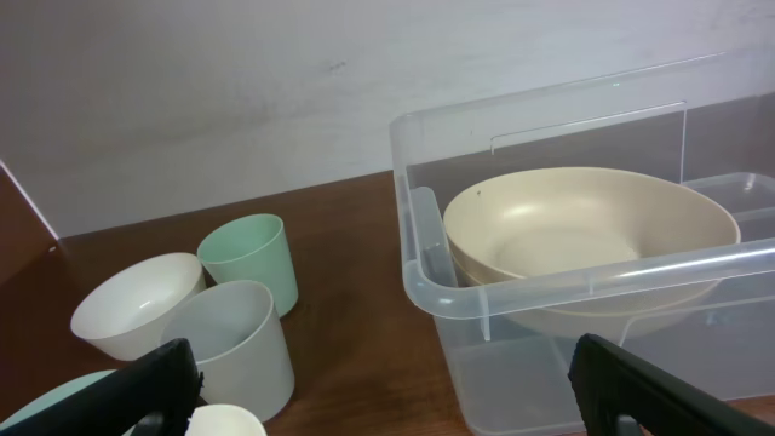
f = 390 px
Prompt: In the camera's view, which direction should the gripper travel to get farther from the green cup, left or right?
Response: right

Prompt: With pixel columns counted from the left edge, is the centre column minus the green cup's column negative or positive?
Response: positive

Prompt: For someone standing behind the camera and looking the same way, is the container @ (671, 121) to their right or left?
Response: right

